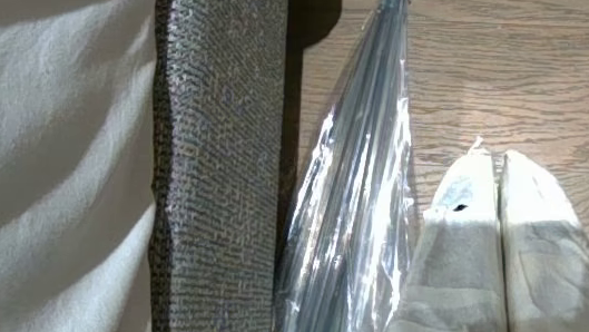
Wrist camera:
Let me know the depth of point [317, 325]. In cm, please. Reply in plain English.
The distance between the lens and point [317, 325] is 55.9 centimetres.

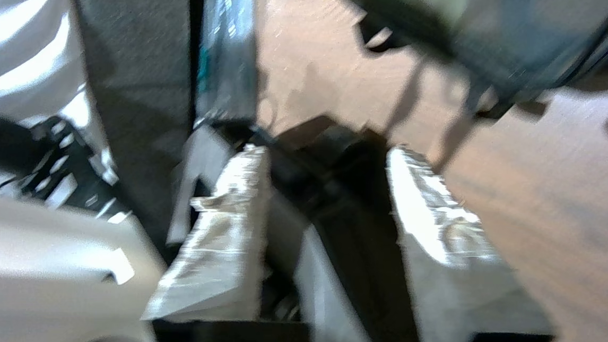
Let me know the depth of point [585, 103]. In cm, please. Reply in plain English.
The distance between the lens and point [585, 103] is 37.4 centimetres.

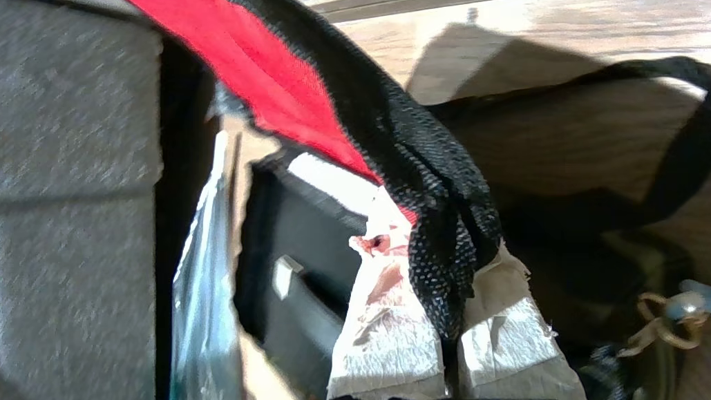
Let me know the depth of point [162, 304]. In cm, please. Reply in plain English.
The distance between the lens and point [162, 304] is 81.8 centimetres.

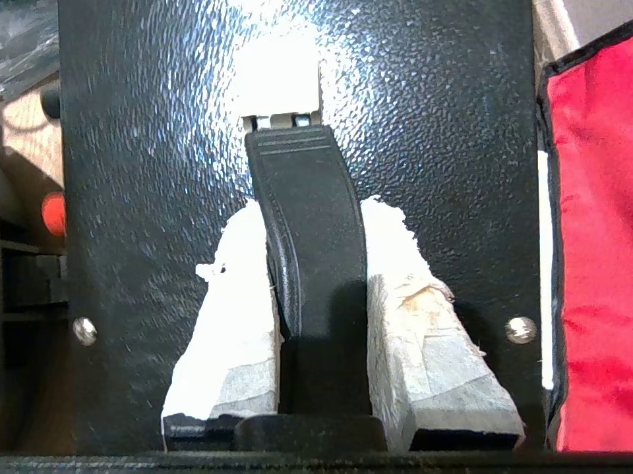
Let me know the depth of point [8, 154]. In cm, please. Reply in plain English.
The distance between the lens and point [8, 154] is 60.6 centimetres.

